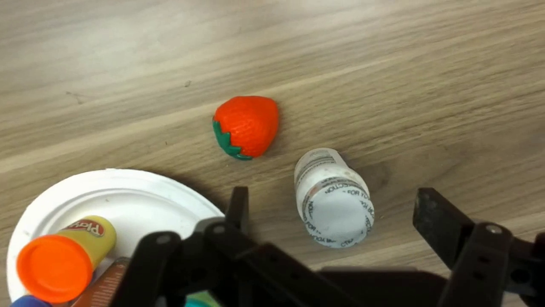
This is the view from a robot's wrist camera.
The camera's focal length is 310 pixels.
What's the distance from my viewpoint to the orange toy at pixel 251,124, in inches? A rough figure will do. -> 8in.
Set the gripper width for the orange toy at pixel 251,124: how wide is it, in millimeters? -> 46mm.
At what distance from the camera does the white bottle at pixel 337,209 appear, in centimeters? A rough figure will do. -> 17cm.
